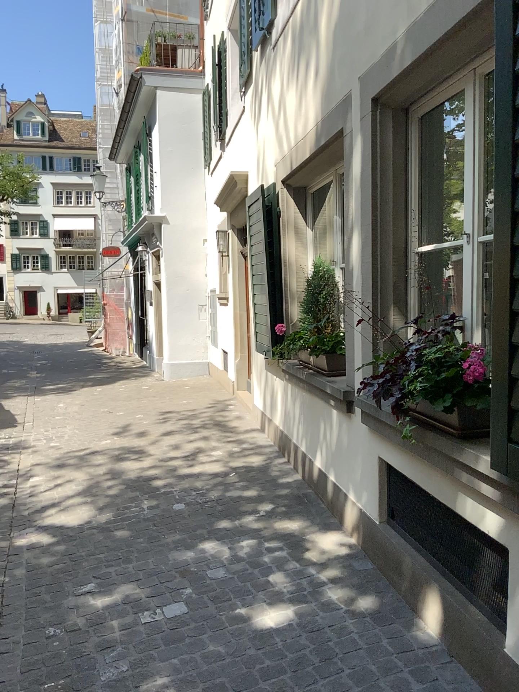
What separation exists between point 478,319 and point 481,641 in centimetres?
120

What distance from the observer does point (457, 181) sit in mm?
2662

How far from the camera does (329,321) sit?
4.02 m

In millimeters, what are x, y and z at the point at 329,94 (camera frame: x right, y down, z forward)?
(410, -1477, 3418)

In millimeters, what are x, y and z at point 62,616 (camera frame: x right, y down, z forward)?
(-956, 1313, 2781)

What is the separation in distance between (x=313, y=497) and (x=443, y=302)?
1.80 metres

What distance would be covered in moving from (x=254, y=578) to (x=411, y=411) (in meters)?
1.30

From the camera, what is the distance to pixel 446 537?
7.83 feet

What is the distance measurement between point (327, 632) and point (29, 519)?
2.48 m

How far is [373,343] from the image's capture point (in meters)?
2.94

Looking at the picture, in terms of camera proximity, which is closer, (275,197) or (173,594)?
(173,594)

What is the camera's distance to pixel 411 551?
107 inches

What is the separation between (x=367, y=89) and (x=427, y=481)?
75.5 inches

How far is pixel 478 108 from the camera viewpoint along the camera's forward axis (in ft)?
7.36

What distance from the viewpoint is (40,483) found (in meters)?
4.79

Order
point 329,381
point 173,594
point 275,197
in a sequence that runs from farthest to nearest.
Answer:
point 275,197
point 329,381
point 173,594

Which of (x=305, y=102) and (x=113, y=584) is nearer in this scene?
(x=113, y=584)

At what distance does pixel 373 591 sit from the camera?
2797mm

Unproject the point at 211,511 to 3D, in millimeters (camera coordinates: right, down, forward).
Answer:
(-340, 1140, 3939)

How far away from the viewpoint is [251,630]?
2.55 metres

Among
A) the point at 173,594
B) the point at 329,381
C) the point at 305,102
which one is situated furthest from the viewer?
the point at 305,102

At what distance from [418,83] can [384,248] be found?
2.57 ft
